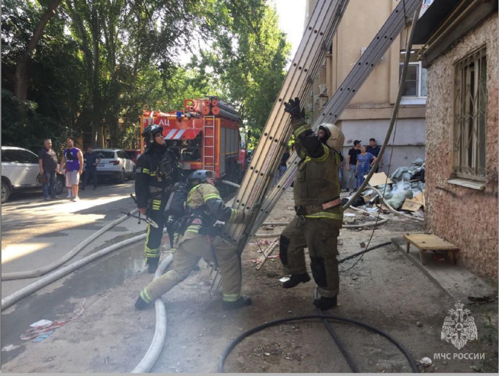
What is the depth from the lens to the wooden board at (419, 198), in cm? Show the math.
Edges: (421, 191), (421, 205)
True size across the view ≈ 28.9 cm
Size in the image = 205 - 191 = 14 px
Focal length ≈ 430 px
Distance = focal length × true size / size in the image = 430 × 28.9 / 14 = 887.6 cm
